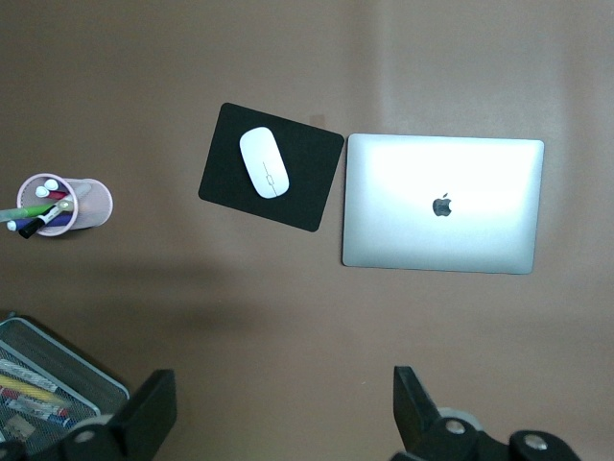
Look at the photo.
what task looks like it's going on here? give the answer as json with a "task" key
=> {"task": "tidying or arranging items on a desk"}
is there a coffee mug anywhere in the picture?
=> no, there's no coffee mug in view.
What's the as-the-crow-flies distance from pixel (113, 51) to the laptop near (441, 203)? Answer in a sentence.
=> The 3D distance between pixel (113, 51) and the laptop near (441, 203) comes to 588 mm.
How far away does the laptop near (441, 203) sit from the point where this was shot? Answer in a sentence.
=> Judging by eye, the laptop near (441, 203) is 586 mm from the camera.
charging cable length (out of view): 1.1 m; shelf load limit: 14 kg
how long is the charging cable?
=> 1.1 m
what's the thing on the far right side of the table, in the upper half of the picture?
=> a closed silver laptop
